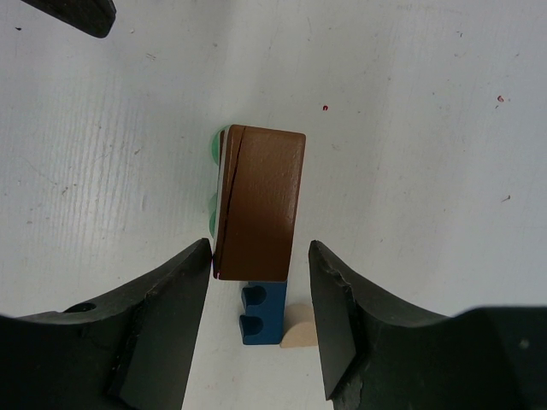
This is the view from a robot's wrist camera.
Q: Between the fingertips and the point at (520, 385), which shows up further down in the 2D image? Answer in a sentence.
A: The point at (520, 385) is further down in the 2D image.
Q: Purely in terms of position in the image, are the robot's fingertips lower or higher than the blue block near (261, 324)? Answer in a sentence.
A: The robot's fingertips are higher in the image.
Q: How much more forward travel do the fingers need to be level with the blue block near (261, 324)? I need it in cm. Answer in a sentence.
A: The remaining forward travel before the fingers are even with the blue block near (261, 324) is 1.2 centimetres.
